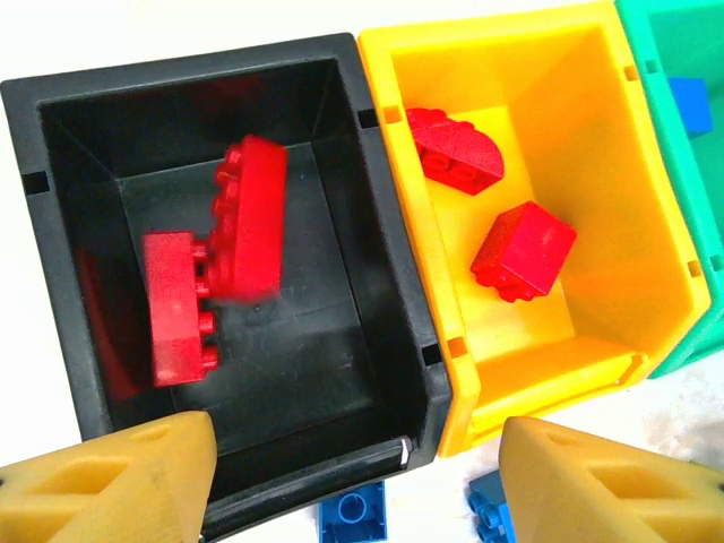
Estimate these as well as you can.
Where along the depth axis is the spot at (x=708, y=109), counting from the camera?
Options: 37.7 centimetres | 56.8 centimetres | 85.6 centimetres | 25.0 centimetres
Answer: 25.0 centimetres
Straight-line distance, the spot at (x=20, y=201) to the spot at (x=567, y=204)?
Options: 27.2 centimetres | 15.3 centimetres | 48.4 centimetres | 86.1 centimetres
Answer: 27.2 centimetres
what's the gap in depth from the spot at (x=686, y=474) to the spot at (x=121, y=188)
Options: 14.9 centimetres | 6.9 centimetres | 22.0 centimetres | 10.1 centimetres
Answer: 14.9 centimetres
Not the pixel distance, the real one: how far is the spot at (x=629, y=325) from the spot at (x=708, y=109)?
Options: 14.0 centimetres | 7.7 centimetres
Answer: 14.0 centimetres
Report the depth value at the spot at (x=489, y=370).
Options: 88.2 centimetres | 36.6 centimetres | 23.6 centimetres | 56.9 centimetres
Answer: 23.6 centimetres
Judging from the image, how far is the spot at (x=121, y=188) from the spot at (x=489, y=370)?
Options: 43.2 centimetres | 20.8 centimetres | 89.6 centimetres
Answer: 20.8 centimetres
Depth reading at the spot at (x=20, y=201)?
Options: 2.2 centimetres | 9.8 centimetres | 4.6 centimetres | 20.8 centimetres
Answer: 20.8 centimetres
